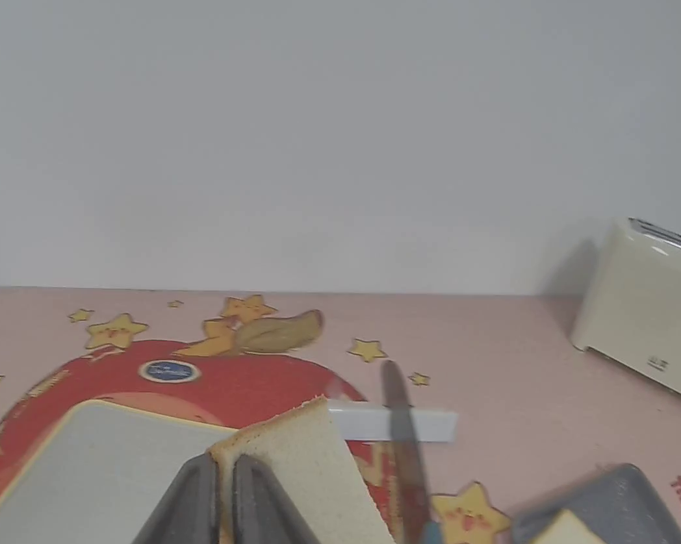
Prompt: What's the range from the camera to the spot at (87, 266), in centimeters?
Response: 42.4

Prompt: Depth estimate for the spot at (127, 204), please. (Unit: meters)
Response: 0.400

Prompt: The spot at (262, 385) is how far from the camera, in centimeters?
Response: 31.1

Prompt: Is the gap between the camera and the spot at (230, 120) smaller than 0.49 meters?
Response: yes

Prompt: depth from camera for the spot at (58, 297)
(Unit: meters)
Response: 0.404

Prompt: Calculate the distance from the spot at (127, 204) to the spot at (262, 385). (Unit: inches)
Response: 12.4

